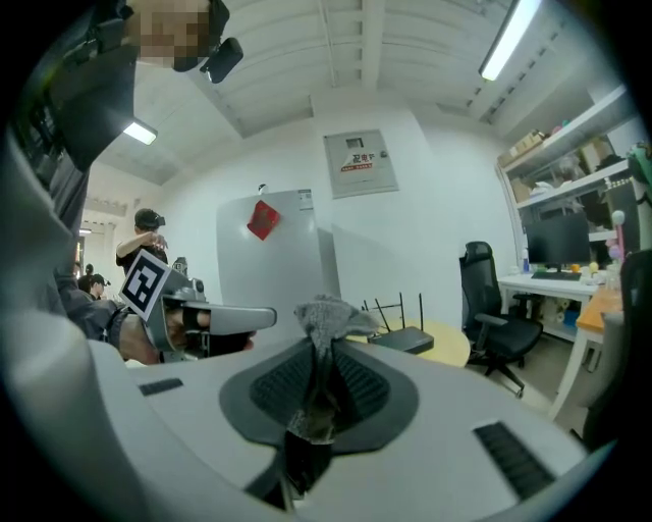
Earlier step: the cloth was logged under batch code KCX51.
Quick sanity check: the grey cloth @ (324, 314) more than 8 cm out from the camera? Yes or no? Answer: yes
Distance of the spot at (202, 343) relative to the spot at (241, 188), in centimeters? No need to be exact. Answer: Best guess: 172 cm.
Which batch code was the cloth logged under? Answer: The cloth was logged under batch code KCX51.
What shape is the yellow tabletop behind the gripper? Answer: The yellow tabletop is round.
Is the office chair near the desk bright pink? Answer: No, it's black.
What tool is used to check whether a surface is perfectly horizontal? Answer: A spirit level
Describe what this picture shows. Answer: A gripper holds a crumpled grey cloth in a white-walled room with people on the left and a black office chair, a desk and shelves on the right.
